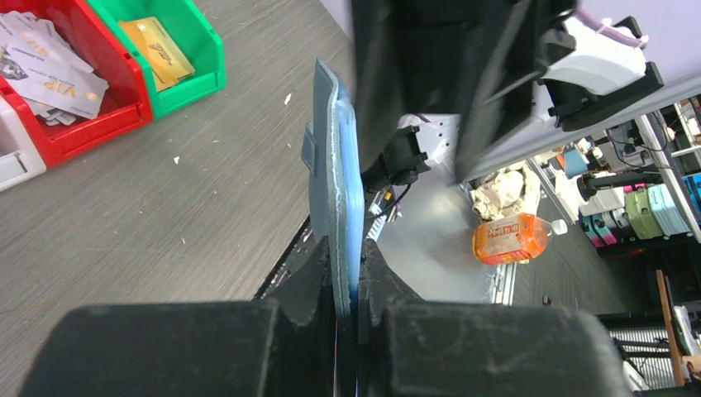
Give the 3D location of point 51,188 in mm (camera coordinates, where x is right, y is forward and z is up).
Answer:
(-306, 362, 13)

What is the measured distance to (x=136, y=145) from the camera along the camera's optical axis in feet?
1.41

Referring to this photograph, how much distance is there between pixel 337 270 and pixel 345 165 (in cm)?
2.9

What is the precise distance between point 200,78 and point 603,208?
14.943 ft

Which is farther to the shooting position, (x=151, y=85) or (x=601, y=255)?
(x=601, y=255)

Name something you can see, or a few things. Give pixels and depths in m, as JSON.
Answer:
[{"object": "grey wood-grain bench", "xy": [189, 191], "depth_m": 0.455}, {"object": "flat blue folding card holder", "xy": [340, 165], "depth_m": 0.099}, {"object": "silvery-grey plastic card", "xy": [71, 83], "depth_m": 0.381}, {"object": "red plastic bin", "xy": [91, 133], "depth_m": 0.364}]

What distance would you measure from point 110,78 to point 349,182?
0.43 m

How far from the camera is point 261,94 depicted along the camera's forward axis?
22.91 inches

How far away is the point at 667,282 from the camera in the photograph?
2.51 m

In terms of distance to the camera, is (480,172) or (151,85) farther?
(480,172)

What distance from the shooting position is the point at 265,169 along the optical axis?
0.54 metres

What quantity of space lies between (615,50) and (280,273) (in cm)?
47.5

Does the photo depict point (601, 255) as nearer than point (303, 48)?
No

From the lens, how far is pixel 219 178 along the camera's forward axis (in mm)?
489

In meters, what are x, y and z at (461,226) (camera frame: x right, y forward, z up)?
(0.275, 0.878, -0.062)

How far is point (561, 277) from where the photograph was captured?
11.338ft

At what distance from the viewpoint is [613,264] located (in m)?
4.76

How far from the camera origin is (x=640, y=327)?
2887 mm
